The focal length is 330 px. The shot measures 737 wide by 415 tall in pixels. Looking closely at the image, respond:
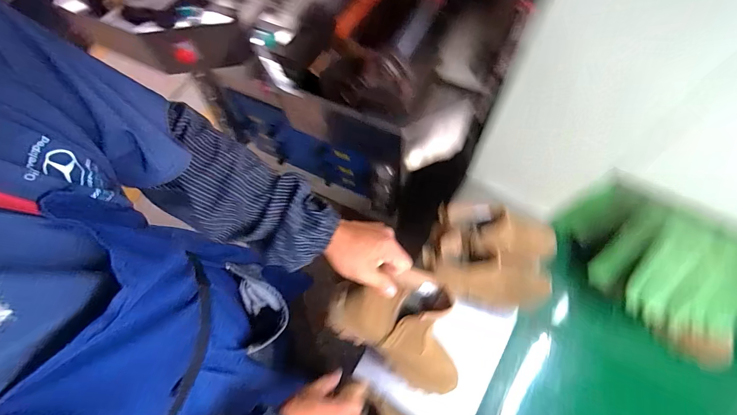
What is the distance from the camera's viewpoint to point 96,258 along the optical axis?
0.857 ft

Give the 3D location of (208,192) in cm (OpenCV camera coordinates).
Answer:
(-20.5, -1.9, 42.7)

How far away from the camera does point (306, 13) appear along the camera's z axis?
0.773m

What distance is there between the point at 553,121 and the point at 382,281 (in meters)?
0.456

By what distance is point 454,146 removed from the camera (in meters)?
0.699

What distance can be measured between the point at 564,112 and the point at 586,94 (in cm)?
4.7

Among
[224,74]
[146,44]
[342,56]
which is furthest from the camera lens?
[224,74]

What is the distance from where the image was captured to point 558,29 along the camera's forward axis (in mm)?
501

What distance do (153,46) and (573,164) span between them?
971mm

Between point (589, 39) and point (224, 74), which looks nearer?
point (589, 39)

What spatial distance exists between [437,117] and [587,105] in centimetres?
25.7

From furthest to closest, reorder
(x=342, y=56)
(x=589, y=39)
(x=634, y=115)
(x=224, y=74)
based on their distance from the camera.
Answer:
1. (x=224, y=74)
2. (x=342, y=56)
3. (x=634, y=115)
4. (x=589, y=39)

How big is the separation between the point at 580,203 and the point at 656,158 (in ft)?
0.499

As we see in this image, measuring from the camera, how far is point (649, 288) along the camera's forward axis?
625 millimetres

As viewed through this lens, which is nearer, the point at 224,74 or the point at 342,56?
the point at 342,56

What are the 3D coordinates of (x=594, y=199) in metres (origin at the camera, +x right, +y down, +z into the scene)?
(0.462, -0.017, 0.678)

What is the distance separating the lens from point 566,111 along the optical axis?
23.81 inches

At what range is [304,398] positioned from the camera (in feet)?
1.607

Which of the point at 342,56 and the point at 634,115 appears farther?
the point at 342,56

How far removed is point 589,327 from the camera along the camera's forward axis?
4.847 feet

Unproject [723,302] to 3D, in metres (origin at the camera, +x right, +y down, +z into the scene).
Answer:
(0.607, 0.162, 0.568)

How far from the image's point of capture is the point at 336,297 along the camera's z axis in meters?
0.543
